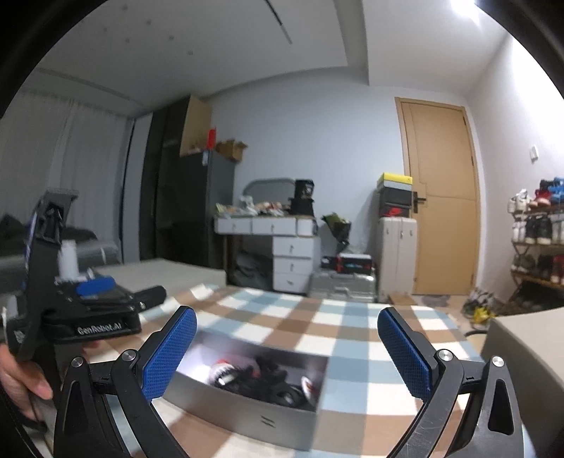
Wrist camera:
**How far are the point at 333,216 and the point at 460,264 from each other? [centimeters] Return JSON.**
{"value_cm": 146}

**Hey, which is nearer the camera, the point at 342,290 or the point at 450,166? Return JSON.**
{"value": "point at 342,290"}

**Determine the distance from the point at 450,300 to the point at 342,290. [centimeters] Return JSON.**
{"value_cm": 125}

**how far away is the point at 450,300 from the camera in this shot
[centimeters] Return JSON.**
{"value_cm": 164}

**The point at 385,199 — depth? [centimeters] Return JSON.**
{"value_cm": 159}

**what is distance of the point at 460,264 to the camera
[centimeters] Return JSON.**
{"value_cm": 173}

